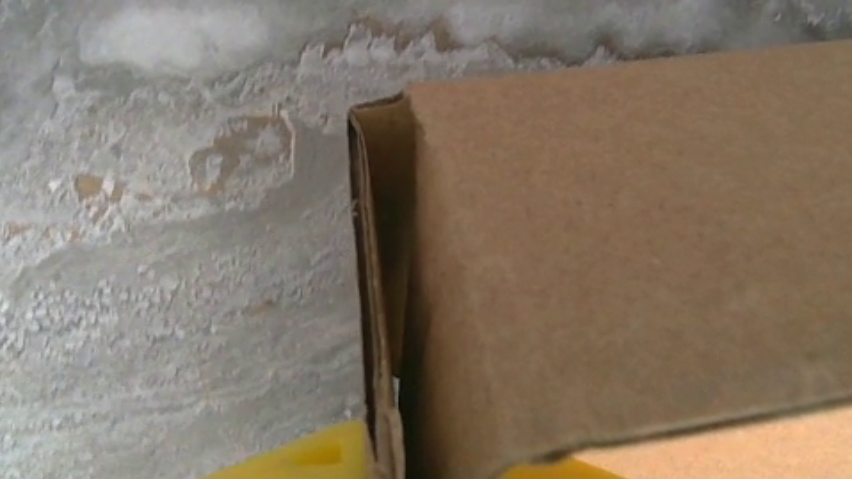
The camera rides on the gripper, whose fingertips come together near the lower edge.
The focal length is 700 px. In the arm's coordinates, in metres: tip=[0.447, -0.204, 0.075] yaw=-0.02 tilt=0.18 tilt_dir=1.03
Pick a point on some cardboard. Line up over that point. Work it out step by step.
Cardboard: at (659, 266)
Where the gripper would land: (386, 287)
Gap right in the picture: about 0.024 m
Gap up in the picture: about 0.033 m
Picture right, in the arm's axes = (cos(yaw), sin(yaw)) = (cos(-0.02), sin(-0.02)) = (1.000, -0.020)
Picture up, in the arm's axes = (-sin(yaw), cos(yaw)) = (0.020, 1.000)
Move = gap right * picture right + gap up * picture up = 0.024 * (1.000, -0.020) + 0.033 * (0.020, 1.000) = (0.025, 0.033) m
New position = tip + move = (0.447, -0.204) + (0.025, 0.033) = (0.472, -0.171) m
Distance to move = sqrt(0.025^2 + 0.033^2) = 0.041 m
Lined up before the move (within 0.02 m)? 0.041 >= 0.02, so no
